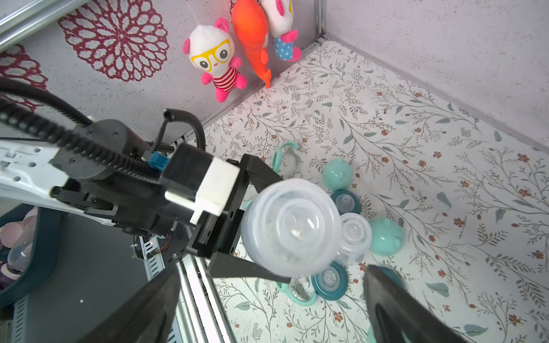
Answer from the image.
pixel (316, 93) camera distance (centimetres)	60.6
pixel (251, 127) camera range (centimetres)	60.4
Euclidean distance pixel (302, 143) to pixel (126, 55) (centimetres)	50.8
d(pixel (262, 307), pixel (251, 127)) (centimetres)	44.0
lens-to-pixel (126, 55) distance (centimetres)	49.2
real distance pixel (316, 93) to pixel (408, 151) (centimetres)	29.9
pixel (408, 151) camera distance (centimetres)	45.6
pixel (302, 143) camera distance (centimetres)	53.4
